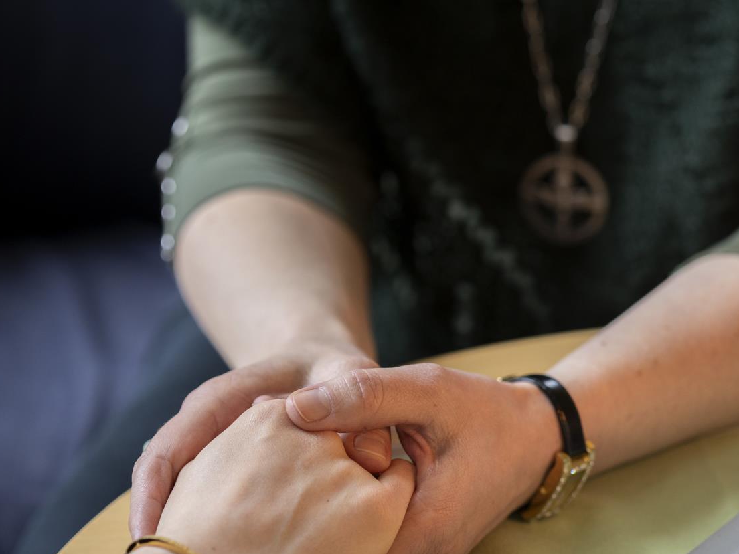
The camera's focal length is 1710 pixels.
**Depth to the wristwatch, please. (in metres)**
Around 0.776 metres.

